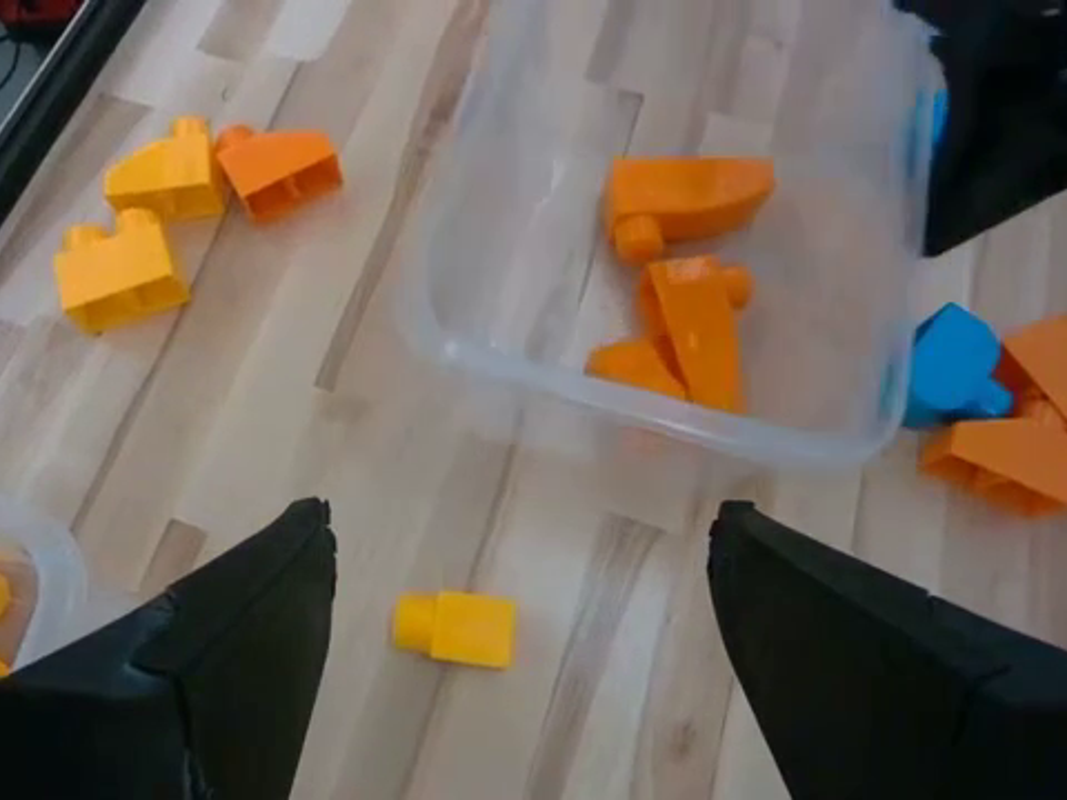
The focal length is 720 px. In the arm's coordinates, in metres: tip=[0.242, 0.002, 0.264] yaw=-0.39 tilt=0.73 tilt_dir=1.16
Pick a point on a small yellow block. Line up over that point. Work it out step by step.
Small yellow block: at (450, 623)
Where the gripper would land: (475, 641)
Gap right in the image ≈ -0.012 m
Gap up in the image ≈ 0.008 m
Image right, in the arm's axes = (cos(yaw), sin(yaw)) = (cos(-0.39), sin(-0.39)) = (0.925, -0.380)
Image up, in the arm's axes = (-sin(yaw), cos(yaw)) = (0.380, 0.925)
Move = gap right × image right + gap up × image up = -0.012 × (0.925, -0.380) + 0.008 × (0.380, 0.925) = (-0.008, 0.012) m
Target = tip + move = (0.242, 0.002) + (-0.008, 0.012) = (0.234, 0.014) m
Length of the move = √((-0.008)² + 0.012²) = 0.014 m
Lined up before the move (within 0.02 m)? 0.014 < 0.02, so yes
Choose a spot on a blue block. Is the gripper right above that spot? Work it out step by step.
Blue block: at (954, 392)
Where the gripper would land: (475, 641)
Gap right in the image ≈ 0.254 m
Gap up in the image ≈ 0.122 m
Image right, in the arm's axes = (cos(yaw), sin(yaw)) = (cos(-0.39), sin(-0.39)) = (0.925, -0.380)
Image up, in the arm's axes = (-sin(yaw), cos(yaw)) = (0.380, 0.925)
Move = gap right × image right + gap up × image up = 0.254 × (0.925, -0.380) + 0.122 × (0.380, 0.925) = (0.281, 0.016) m
Target = tip + move = (0.242, 0.002) + (0.281, 0.016) = (0.523, 0.018) m
Length of the move = √(0.281² + 0.016²) = 0.281 m
Lined up (within 0.02 m)? 0.281 ≥ 0.02, so no
